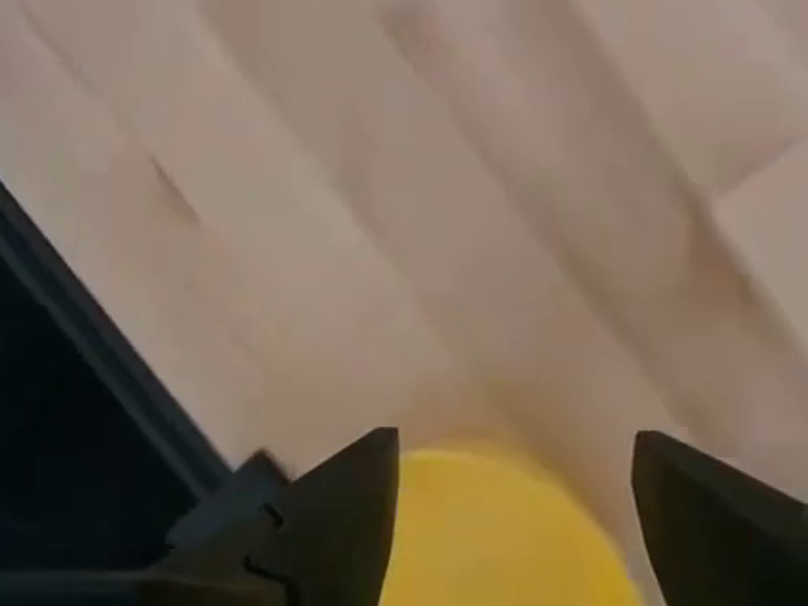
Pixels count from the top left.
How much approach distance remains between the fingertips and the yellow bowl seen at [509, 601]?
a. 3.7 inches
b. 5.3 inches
a
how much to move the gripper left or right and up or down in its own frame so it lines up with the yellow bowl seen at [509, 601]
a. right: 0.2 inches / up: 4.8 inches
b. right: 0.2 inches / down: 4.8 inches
b
